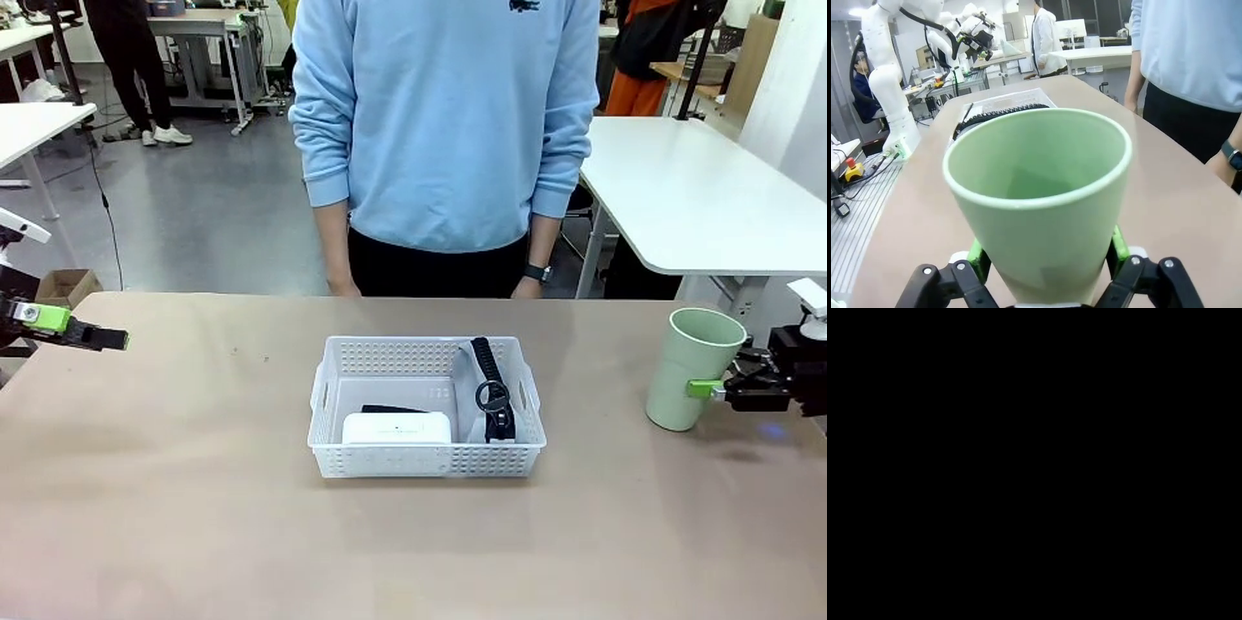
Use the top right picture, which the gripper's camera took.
Q1. Depth comparison between the spot at (967, 201) and the spot at (1121, 120): which is farther?
A1. The spot at (1121, 120).

Q2. depth of the spot at (1132, 181)
A2. About 334 millimeters.

Q3. Estimate how far the spot at (967, 201) lies from the spot at (1132, 181) in the physical scene.
A3. About 305 millimeters.

Q4. Would the spot at (959, 154) be more than 200 millimeters from the camera in this shot? Return a boolean.
A4. False

Q5. the spot at (1111, 136) or the spot at (904, 175) nearer to camera
A5. The spot at (1111, 136).

